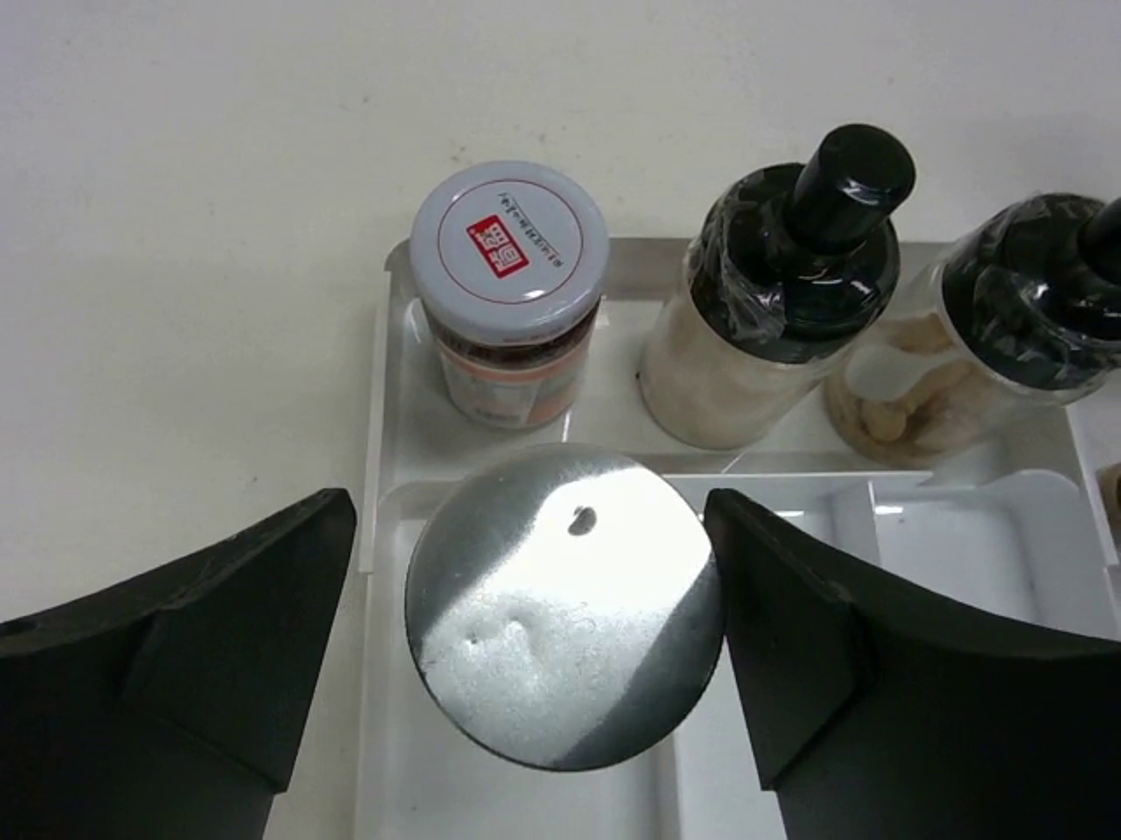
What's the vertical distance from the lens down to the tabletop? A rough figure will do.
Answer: The camera is at 0.28 metres.
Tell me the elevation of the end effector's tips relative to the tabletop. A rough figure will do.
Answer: The drop is 0.13 metres.
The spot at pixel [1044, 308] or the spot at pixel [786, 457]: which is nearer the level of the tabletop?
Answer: It's the spot at pixel [786, 457].
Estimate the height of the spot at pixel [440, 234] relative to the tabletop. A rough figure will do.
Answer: It's 0.10 metres up.
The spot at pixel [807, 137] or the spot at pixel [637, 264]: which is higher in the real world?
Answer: It's the spot at pixel [637, 264].
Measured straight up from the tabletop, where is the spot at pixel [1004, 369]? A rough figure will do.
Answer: It's 0.09 metres up.
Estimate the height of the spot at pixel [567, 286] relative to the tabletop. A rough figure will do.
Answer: It's 0.10 metres up.
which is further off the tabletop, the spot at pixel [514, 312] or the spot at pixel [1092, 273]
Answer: It's the spot at pixel [1092, 273].
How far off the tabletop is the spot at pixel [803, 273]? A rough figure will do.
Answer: It's 0.12 metres up.
